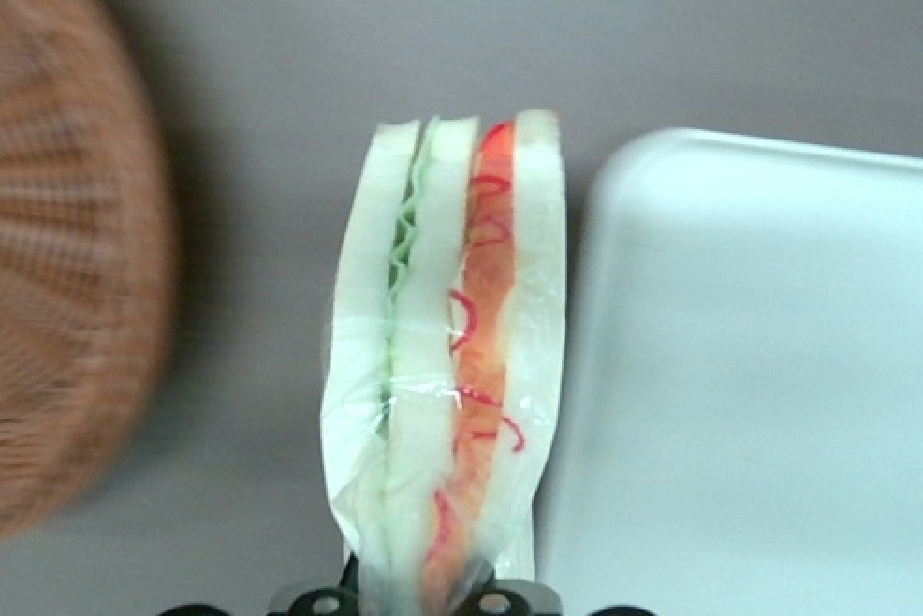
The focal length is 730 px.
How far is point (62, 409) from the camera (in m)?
0.299
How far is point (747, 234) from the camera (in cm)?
28.7
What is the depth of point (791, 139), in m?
0.277
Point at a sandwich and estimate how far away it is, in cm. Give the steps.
Position in the image: (444, 399)
Edges: (323, 418), (552, 442)
Size in pixels = sqrt((552 - 323)^2 + (442 - 418)^2) = 230 px
Physical size: about 4.3 cm
Depth = focal length * physical size / size in pixels = 730 * 4.3 / 230 = 13.6 cm
